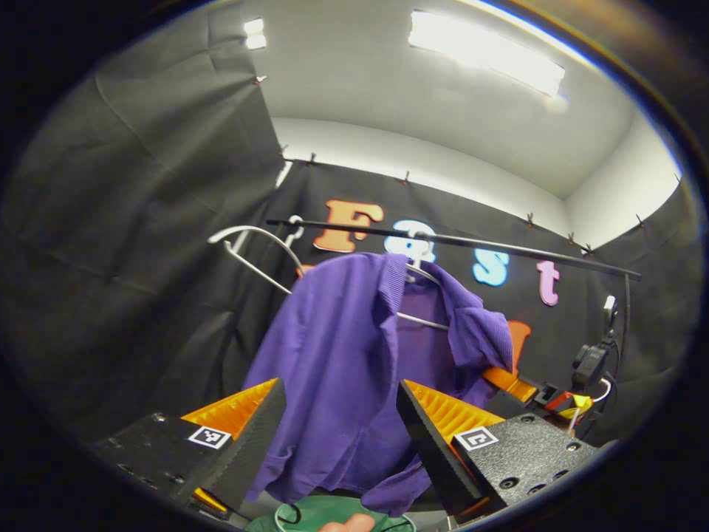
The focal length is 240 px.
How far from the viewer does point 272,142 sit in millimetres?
1013

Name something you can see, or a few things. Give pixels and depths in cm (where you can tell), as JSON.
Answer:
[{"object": "green laundry hamper", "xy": [316, 513]}, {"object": "purple shirt", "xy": [331, 348]}, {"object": "empty white hanger", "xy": [258, 258]}, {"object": "black rail", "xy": [502, 247], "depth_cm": 37.5}]

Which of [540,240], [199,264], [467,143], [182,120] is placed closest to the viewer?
[182,120]

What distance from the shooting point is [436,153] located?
2.089 m

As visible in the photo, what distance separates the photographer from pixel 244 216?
96.1 cm

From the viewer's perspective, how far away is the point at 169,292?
1.915 feet

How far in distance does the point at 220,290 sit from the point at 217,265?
0.420 feet

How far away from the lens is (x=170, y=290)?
590mm

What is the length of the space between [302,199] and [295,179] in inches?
6.91

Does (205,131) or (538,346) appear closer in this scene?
(205,131)

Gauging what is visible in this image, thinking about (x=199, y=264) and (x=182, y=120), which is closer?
(x=182, y=120)

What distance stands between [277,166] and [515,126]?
6.812 feet

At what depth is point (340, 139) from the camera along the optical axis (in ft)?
6.686

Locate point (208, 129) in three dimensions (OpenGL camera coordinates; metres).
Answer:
(-0.489, 0.533, -0.560)

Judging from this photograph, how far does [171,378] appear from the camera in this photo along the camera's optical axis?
559 millimetres

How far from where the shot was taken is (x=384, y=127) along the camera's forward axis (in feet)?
6.578

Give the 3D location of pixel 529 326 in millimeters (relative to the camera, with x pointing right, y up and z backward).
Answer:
(786, -302, -806)

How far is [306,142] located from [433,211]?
1.653 meters
